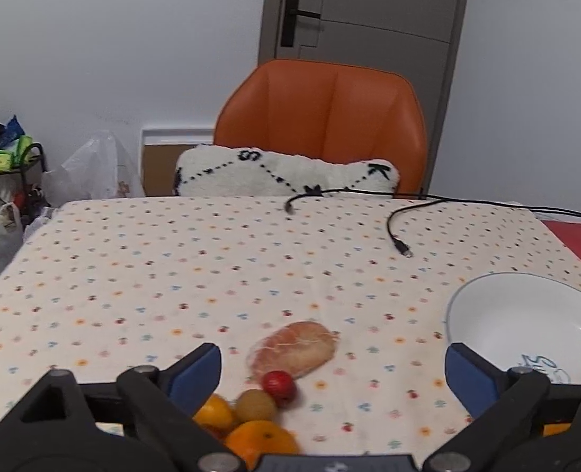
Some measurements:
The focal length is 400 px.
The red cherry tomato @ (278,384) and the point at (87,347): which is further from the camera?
the point at (87,347)
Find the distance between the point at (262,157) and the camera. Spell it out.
thirty-three inches
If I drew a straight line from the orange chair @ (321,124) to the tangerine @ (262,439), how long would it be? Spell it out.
thirty-two inches
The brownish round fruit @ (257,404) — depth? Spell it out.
nine inches
